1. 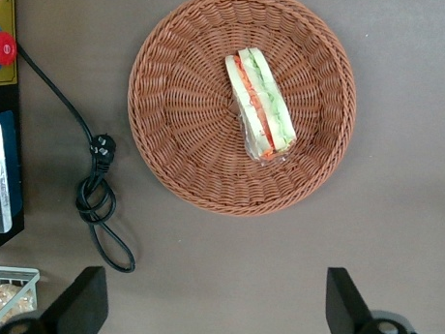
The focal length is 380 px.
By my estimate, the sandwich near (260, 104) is 43.8 centimetres from the camera.
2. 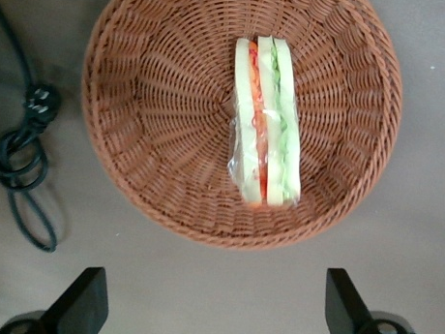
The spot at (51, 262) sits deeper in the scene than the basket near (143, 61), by 14.7 centimetres.
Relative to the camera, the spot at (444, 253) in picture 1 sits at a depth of 56.2 centimetres.
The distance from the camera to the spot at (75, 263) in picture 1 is 63.5 centimetres.
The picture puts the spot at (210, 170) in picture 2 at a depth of 41.7 centimetres.
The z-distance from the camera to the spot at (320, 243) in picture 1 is 57.9 centimetres.
